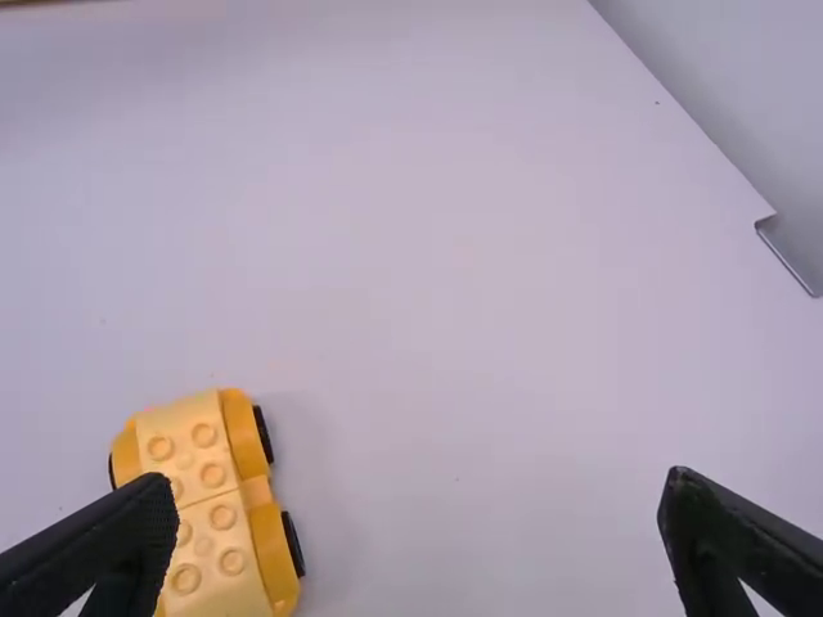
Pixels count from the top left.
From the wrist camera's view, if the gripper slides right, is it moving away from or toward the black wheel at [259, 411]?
Away from.
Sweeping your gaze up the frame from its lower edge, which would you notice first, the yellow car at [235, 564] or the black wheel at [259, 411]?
The yellow car.
